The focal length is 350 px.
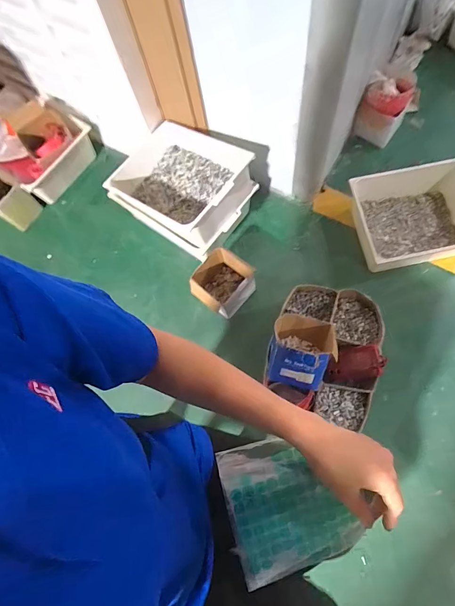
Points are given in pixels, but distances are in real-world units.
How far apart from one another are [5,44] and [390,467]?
1.46m

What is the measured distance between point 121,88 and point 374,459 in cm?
107.3

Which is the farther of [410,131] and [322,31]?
[410,131]

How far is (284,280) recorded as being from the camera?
3.726ft

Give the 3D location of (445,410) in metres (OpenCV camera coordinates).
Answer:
(0.599, 0.295, 0.870)

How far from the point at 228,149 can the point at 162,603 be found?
986mm

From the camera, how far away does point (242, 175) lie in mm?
958

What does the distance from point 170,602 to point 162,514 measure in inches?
3.76

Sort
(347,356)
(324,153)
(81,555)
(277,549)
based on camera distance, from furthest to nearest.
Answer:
(324,153)
(347,356)
(277,549)
(81,555)

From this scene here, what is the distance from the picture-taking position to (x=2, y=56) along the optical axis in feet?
4.00

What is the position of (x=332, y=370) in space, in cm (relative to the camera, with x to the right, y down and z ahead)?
(28.8, 18.5, 90.4)

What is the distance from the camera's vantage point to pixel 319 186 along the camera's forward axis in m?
1.11

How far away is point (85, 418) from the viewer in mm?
287

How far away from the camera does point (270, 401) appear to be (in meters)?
0.35

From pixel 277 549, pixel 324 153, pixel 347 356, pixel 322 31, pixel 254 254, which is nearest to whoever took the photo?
pixel 277 549

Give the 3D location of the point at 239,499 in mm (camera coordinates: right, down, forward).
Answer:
(13, 202, 335)

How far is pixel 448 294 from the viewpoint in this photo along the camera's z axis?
0.99 meters

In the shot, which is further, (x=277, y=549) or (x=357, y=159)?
(x=357, y=159)

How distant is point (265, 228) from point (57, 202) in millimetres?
668

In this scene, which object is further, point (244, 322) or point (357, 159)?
point (357, 159)

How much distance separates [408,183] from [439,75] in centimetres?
52.2

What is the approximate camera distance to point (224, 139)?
39.93 inches

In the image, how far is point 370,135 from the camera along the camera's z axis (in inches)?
46.47
